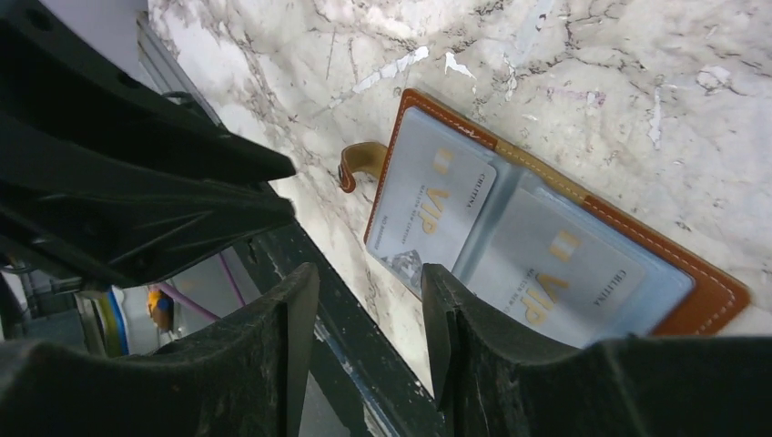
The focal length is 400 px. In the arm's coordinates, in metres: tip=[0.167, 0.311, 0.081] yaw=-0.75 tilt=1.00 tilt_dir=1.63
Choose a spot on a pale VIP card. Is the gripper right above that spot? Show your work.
Pale VIP card: at (438, 182)
Spot straight below the gripper: (465, 238)
Gap right in the picture: about -0.017 m
Gap up in the picture: about 0.024 m
Picture right, in the arm's axes = (cos(yaw), sin(yaw)) = (cos(-0.75), sin(-0.75)) = (0.732, -0.682)
Picture up, in the arm's axes = (-sin(yaw), cos(yaw)) = (0.682, 0.732)
Move = gap right * picture right + gap up * picture up = -0.017 * (0.732, -0.682) + 0.024 * (0.682, 0.732) = (0.004, 0.029) m
Goal = tip + move = (0.167, 0.311) + (0.004, 0.029) = (0.171, 0.340) m
Distance to move = sqrt(0.004^2 + 0.029^2) = 0.029 m
Lined up (within 0.02 m)? 0.029 >= 0.02, so no
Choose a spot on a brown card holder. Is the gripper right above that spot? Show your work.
Brown card holder: at (716, 299)
Spot straight below the gripper: (465, 238)
Gap right in the picture: about 0.094 m
Gap up in the picture: about -0.001 m
Picture right, in the arm's axes = (cos(yaw), sin(yaw)) = (cos(-0.75), sin(-0.75)) = (0.732, -0.682)
Picture up, in the arm's axes = (-sin(yaw), cos(yaw)) = (0.682, 0.732)
Move = gap right * picture right + gap up * picture up = 0.094 * (0.732, -0.682) + (-0.001) * (0.682, 0.732) = (0.068, -0.065) m
Goal = tip + move = (0.167, 0.311) + (0.068, -0.065) = (0.235, 0.246) m
Distance to move = sqrt(0.068^2 + (-0.065)^2) = 0.094 m
Lined up (within 0.02 m)? 0.094 >= 0.02, so no
